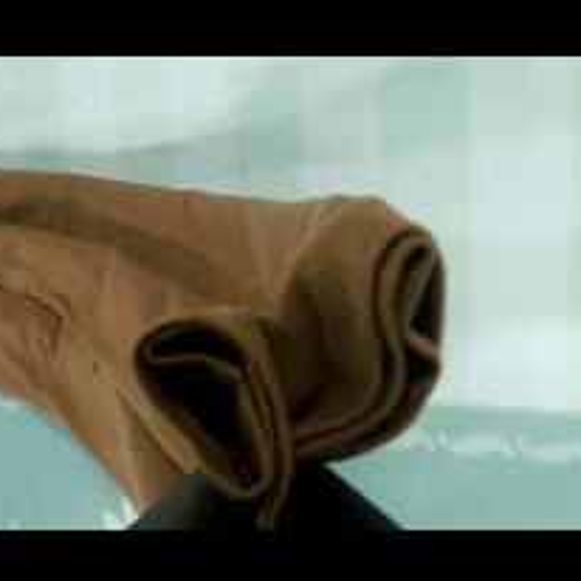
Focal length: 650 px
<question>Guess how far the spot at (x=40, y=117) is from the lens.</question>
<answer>39.1 centimeters</answer>
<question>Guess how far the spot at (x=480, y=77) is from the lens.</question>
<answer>27.5 centimeters</answer>
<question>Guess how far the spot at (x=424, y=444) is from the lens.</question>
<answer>31.1 centimeters</answer>
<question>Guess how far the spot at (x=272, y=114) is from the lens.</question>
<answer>32.1 centimeters</answer>
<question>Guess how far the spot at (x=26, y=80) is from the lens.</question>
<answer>39.1 centimeters</answer>
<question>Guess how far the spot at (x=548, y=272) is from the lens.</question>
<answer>27.4 centimeters</answer>
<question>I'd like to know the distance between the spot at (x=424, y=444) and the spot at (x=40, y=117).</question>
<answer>29.2 centimeters</answer>
